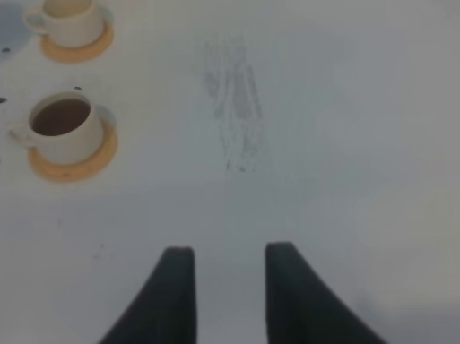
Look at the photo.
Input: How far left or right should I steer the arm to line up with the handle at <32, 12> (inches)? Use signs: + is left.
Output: +6.4
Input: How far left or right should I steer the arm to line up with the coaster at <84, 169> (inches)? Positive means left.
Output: +3.8
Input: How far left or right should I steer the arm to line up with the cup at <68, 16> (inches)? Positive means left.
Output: +5.2
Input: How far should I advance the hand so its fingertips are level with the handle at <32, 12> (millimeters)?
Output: 416
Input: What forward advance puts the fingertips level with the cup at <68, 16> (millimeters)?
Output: 425
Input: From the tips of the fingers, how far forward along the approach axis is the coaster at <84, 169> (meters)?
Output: 0.280
